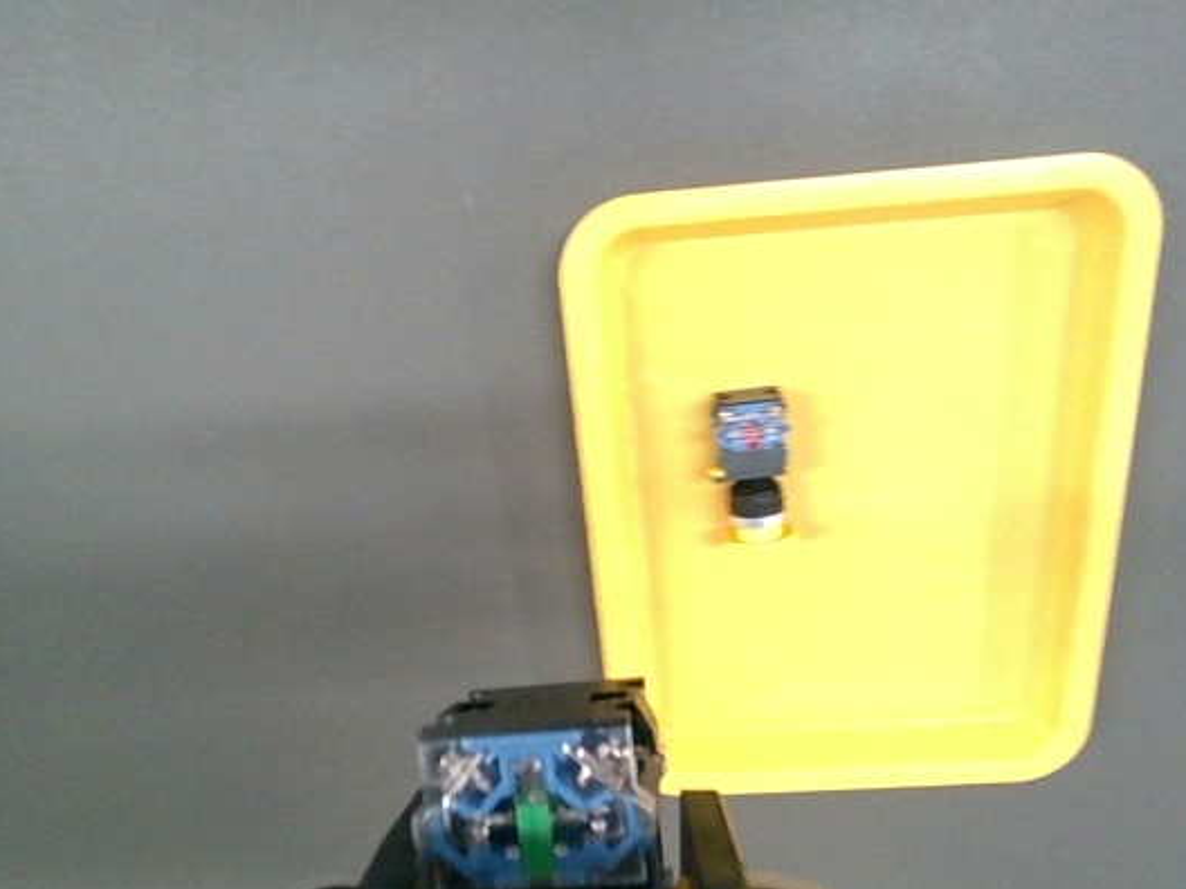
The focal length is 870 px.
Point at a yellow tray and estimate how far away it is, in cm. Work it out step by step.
Location: (944, 319)
Edges: (586, 506), (1127, 460)
Span in pixels = √((1127 − 586)² + (506 − 460)²) = 543 px
True span ≈ 26.7 cm
Distance from the camera = focal length × true span ÷ span in pixels = 870 × 26.7 ÷ 543 = 42.8 cm
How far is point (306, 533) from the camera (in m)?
0.49
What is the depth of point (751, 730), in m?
0.53
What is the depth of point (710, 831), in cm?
14.1
